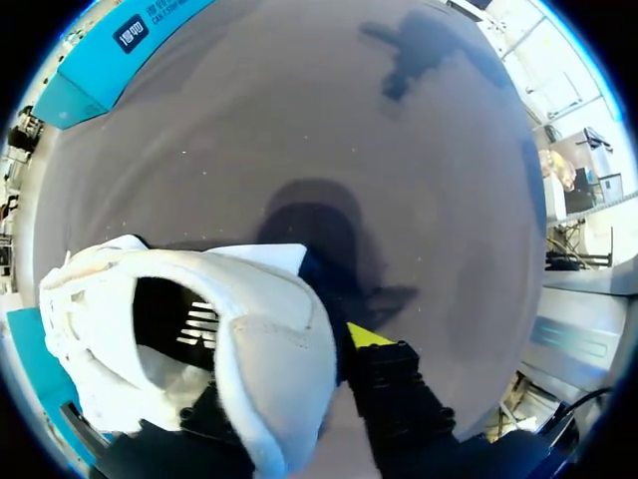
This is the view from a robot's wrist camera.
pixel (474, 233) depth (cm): 15.4
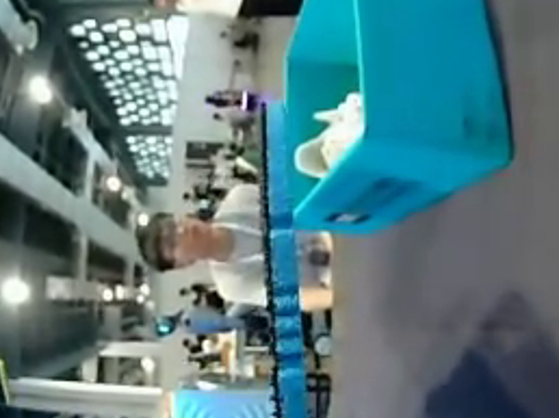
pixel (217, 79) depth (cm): 728.1
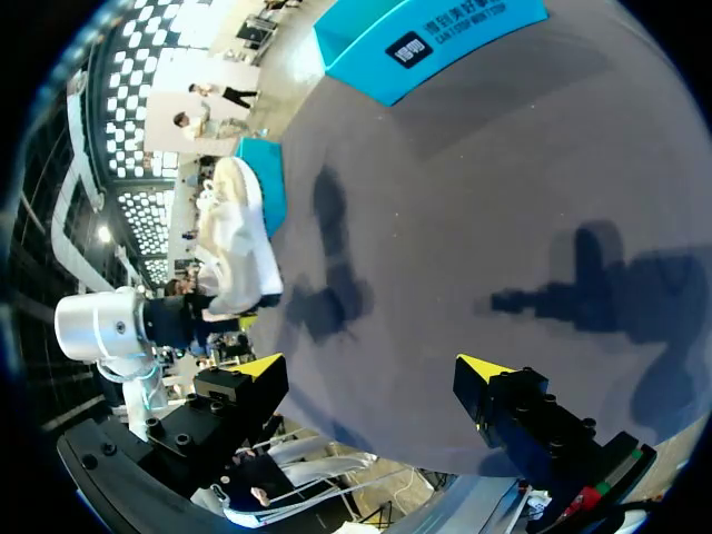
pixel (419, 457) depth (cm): 32.7
